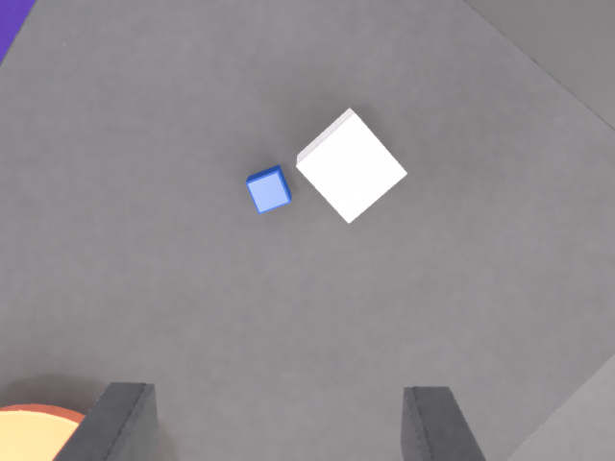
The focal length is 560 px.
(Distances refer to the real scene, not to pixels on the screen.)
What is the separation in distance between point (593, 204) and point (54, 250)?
1.375 ft

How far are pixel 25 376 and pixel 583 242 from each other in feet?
1.539

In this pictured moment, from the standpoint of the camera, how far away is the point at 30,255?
436 millimetres

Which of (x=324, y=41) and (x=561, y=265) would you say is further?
(x=561, y=265)

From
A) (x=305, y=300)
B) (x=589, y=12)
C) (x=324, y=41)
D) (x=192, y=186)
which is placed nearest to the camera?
(x=324, y=41)

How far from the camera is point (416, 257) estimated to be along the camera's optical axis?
438 millimetres

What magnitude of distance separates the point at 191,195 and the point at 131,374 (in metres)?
0.166

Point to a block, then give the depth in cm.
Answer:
(268,189), 39.5 cm

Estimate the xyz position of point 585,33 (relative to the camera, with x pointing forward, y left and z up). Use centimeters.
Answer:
(120.7, -60.5, 42.9)

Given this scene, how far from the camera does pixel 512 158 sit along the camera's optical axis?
16.34 inches

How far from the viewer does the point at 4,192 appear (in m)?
0.421

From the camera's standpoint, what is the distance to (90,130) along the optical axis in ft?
1.337

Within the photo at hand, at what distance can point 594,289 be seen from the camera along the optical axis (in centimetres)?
44.7

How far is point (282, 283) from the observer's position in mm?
444

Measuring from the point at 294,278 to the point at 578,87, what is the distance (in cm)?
106.9

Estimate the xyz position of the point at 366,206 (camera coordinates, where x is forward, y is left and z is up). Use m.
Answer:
(0.378, -0.040, 0.017)

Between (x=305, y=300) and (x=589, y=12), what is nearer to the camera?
(x=305, y=300)

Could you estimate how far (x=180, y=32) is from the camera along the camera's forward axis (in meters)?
0.388
